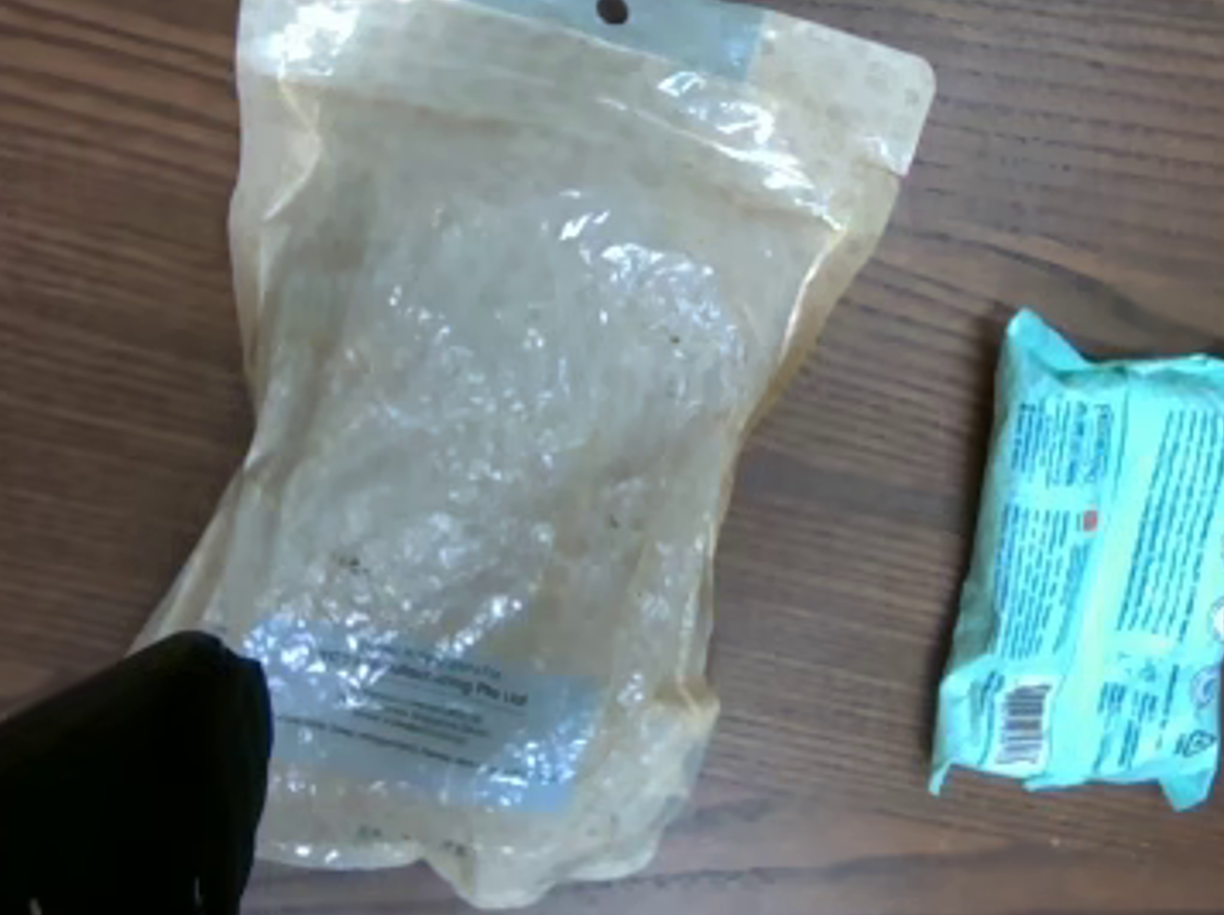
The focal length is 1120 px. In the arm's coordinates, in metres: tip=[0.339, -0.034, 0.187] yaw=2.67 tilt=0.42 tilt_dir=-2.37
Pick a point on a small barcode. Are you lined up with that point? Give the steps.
Small barcode: pixel (1023, 745)
Spot straight below the gripper: (672, 416)
Gap right in the picture ≈ 0.092 m
Gap up in the picture ≈ -0.090 m
Picture right, in the arm's axes = (cos(yaw), sin(yaw)) = (cos(2.67), sin(2.67)) = (-0.891, 0.454)
Picture up, in the arm's axes = (-sin(yaw), cos(yaw)) = (-0.454, -0.891)
Move = gap right · picture right + gap up · picture up = 0.092 · (-0.891, 0.454) + (-0.090) · (-0.454, -0.891) = (-0.041, 0.122) m
New position = tip + move = (0.339, -0.034) + (-0.041, 0.122) = (0.298, 0.088) m
Length of the move = √((-0.041)² + 0.122²) = 0.129 m
Lined up (within 0.02 m)? 0.129 ≥ 0.02, so no
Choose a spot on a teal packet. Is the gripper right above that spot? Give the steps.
Teal packet: pixel (1136, 440)
Spot straight below the gripper: (672, 416)
Gap right in the picture ≈ 0.115 m
Gap up in the picture ≈ -0.009 m
Picture right, in the arm's axes = (cos(yaw), sin(yaw)) = (cos(2.67), sin(2.67)) = (-0.891, 0.454)
Picture up, in the arm's axes = (-sin(yaw), cos(yaw)) = (-0.454, -0.891)
Move = gap right · picture right + gap up · picture up = 0.115 · (-0.891, 0.454) + (-0.009) · (-0.454, -0.891) = (-0.098, 0.060) m
New position = tip + move = (0.339, -0.034) + (-0.098, 0.060) = (0.241, 0.026) m
Length of the move = √((-0.098)² + 0.060²) = 0.115 m
Lined up (within 0.02 m)? 0.115 ≥ 0.02, so no
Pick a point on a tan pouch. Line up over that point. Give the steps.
Tan pouch: pixel (581, 155)
Spot straight below the gripper: (672, 416)
Gap right in the picture ≈ -0.021 m
Gap up in the picture ≈ 0.058 m
Picture right, in the arm's axes = (cos(yaw), sin(yaw)) = (cos(2.67), sin(2.67)) = (-0.891, 0.454)
Picture up, in the arm's axes = (-sin(yaw), cos(yaw)) = (-0.454, -0.891)
Move = gap right · picture right + gap up · picture up = -0.021 · (-0.891, 0.454) + 0.058 · (-0.454, -0.891) = (-0.008, -0.061) m
New position = tip + move = (0.339, -0.034) + (-0.008, -0.061) = (0.331, -0.095) m
Length of the move = √((-0.008)² + (-0.061)²) = 0.062 m
Lined up before the move (within 0.02 m)? 0.062 ≥ 0.02, so no
